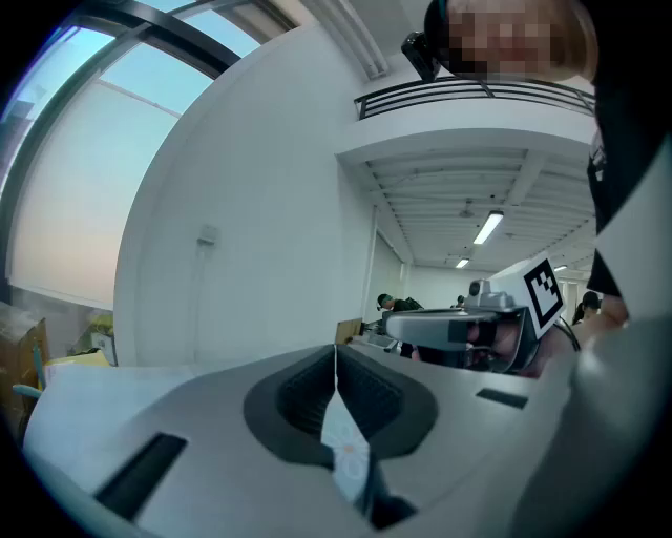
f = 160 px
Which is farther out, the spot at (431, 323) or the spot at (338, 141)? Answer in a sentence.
The spot at (338, 141) is further.

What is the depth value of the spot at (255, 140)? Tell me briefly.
2.5 feet, roughly.

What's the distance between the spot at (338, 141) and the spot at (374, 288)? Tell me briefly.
About 7.9 feet.

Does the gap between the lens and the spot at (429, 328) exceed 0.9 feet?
No

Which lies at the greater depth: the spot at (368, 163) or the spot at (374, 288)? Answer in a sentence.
My answer is the spot at (374, 288).

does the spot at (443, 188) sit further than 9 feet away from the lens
No

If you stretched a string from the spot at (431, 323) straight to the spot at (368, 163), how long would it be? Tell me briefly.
Roughly 7.6 feet.

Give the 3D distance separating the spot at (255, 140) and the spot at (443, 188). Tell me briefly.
Roughly 7.9 feet in a straight line.

